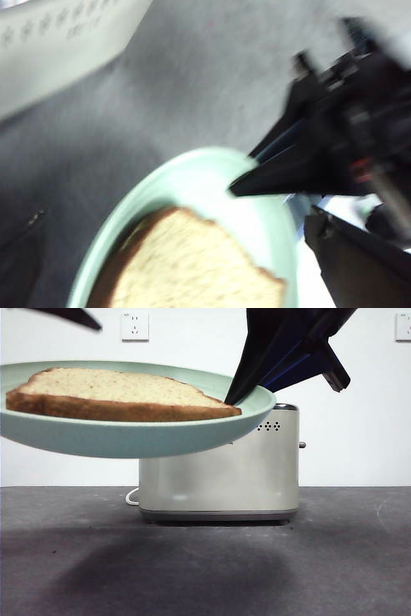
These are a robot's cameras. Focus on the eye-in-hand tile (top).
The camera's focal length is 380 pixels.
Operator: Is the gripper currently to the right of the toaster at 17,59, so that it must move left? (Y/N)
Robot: Y
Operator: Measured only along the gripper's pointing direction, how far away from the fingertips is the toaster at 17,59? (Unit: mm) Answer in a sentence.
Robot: Measured along the approach axis, the fingertips are short of the toaster at 17,59 by 158 mm.
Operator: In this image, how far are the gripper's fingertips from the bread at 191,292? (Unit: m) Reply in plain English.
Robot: Straight-line range from the fingertips to the bread at 191,292: 0.075 m.
